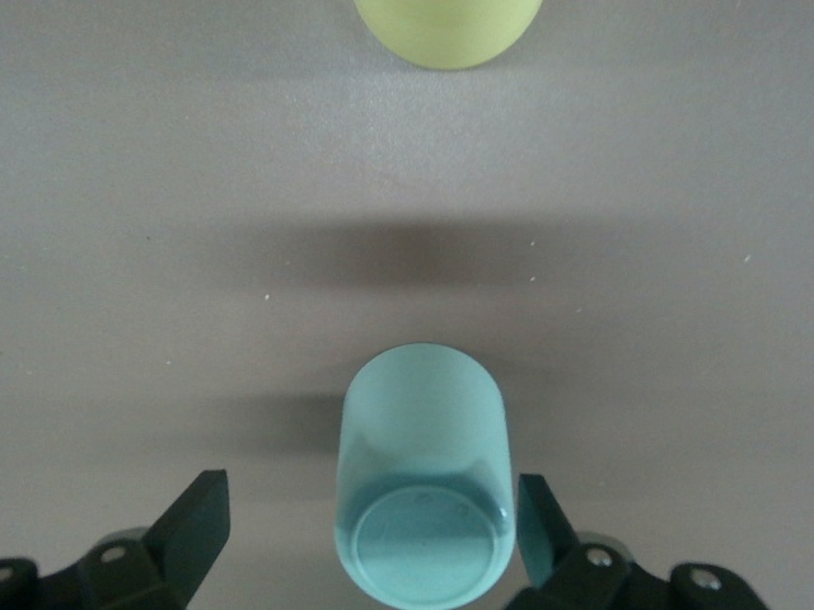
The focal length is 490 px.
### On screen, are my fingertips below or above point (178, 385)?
below

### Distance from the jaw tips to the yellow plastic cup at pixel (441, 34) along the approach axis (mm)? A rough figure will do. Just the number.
13

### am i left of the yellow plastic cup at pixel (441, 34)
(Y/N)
Y

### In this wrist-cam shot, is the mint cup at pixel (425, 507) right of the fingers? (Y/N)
Y

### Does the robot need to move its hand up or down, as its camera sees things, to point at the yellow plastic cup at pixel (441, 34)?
up

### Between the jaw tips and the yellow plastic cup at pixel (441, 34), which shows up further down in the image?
the jaw tips

